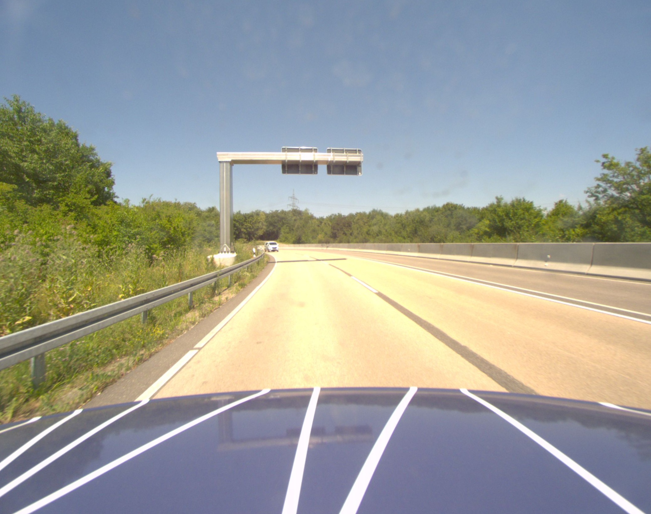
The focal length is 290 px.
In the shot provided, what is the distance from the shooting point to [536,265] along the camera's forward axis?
507 inches

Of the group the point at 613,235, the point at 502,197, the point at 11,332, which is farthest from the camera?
the point at 502,197

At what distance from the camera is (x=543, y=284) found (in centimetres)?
971

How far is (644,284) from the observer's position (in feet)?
28.9

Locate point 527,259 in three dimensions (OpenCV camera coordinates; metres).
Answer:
(9.31, 0.10, 13.47)

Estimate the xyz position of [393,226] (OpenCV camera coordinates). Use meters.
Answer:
(17.31, -7.98, 73.59)

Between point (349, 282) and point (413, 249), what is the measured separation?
51.5 ft

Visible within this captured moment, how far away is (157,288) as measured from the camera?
8.79 m

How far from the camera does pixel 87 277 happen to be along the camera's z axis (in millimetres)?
6982

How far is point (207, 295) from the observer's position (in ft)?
28.8

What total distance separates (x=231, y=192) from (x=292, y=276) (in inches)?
356

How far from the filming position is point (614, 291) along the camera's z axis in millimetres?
8162

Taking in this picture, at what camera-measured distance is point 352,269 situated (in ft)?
54.8

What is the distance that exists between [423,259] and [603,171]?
38.6ft

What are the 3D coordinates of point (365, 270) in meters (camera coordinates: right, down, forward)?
(2.23, 0.71, 16.05)

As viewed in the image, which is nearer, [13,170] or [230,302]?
[230,302]

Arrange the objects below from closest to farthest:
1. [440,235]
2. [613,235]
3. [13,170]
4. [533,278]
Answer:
[533,278] < [13,170] < [613,235] < [440,235]

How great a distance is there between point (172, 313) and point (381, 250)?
28.5 m

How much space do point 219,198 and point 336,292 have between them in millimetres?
13427

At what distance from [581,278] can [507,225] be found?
16528mm

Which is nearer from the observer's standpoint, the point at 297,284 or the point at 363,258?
the point at 297,284

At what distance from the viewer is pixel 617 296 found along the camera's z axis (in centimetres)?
753

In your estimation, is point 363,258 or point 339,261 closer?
point 339,261
